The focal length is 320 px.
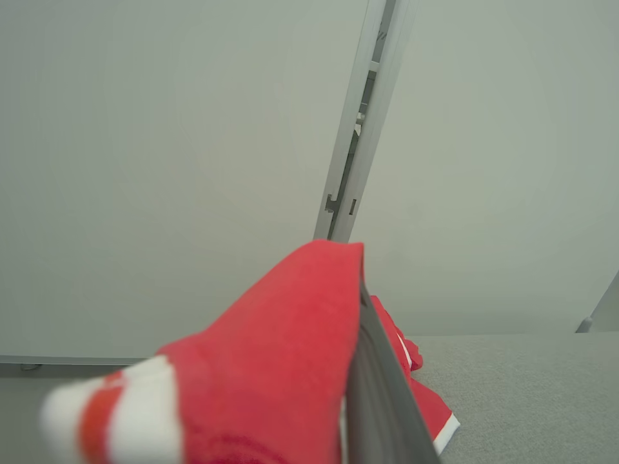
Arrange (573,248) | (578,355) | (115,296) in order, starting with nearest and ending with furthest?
(578,355) < (115,296) < (573,248)

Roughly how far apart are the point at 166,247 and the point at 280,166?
0.27 metres

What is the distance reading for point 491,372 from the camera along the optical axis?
441 mm

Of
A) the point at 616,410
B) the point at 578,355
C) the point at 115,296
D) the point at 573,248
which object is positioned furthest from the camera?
the point at 573,248

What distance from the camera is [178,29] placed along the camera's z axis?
1.577ft

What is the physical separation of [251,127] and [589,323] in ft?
4.05

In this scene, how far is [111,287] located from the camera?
0.62 meters

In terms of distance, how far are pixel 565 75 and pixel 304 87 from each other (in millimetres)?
589

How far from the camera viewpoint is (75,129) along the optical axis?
1.655ft

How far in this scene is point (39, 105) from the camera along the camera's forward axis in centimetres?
47.9

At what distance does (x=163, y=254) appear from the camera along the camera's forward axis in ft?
2.03

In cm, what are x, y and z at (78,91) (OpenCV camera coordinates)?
(-35.8, -21.9, 48.4)

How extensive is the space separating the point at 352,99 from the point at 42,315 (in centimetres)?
73.0

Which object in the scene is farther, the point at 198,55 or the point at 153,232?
the point at 153,232

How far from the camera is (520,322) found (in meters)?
0.94

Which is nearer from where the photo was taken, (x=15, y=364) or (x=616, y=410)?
(x=616, y=410)

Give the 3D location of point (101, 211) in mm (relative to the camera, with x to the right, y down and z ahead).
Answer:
(-369, -37, 562)

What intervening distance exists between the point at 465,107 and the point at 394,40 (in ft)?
0.68

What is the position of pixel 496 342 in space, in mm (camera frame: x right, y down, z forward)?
(319, 189, 523)

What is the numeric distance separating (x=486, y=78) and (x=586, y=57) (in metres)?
0.26

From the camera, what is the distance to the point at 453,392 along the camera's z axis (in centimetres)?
38.9

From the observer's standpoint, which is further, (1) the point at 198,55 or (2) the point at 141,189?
(2) the point at 141,189

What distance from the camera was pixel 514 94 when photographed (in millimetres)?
647
